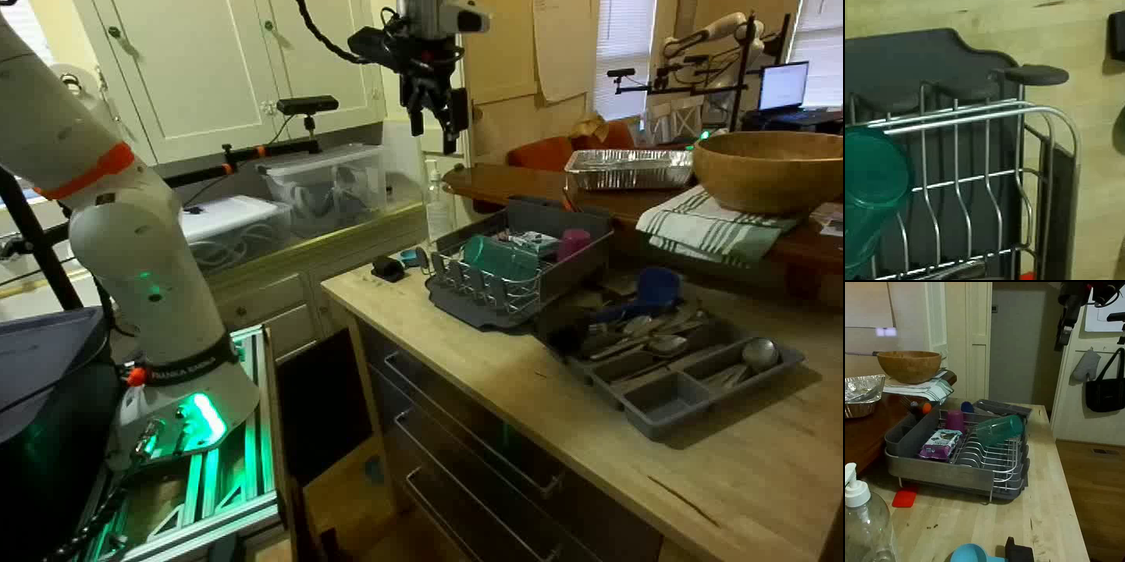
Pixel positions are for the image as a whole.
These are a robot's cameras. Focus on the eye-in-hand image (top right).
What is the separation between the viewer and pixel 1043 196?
584 mm

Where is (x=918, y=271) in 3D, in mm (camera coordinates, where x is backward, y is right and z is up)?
(-582, -65, -129)

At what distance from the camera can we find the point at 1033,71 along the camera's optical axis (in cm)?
47.1

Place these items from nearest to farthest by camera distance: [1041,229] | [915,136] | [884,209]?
[884,209] < [915,136] < [1041,229]

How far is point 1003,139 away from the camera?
583 millimetres

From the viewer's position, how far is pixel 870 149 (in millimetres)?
404

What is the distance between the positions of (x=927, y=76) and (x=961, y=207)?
5.16 inches

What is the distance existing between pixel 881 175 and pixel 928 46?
0.176 meters

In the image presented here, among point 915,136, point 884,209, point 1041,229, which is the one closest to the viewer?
point 884,209

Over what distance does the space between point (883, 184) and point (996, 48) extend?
233 millimetres

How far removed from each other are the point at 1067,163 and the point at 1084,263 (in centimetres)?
25.7

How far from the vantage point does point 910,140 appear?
539 mm

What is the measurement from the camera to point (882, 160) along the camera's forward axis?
1.325 feet

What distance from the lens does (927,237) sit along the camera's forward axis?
57.7 cm

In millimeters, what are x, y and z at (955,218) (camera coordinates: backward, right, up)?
(-583, -29, -76)

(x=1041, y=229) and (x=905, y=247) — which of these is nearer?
(x=905, y=247)

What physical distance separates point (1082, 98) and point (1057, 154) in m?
0.121

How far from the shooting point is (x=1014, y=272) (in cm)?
63.1

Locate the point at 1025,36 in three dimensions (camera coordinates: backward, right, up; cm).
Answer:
(-58.9, 3.6, 9.8)

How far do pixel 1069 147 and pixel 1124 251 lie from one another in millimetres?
188

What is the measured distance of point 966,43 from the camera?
565 millimetres

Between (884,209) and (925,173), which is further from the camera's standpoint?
(925,173)
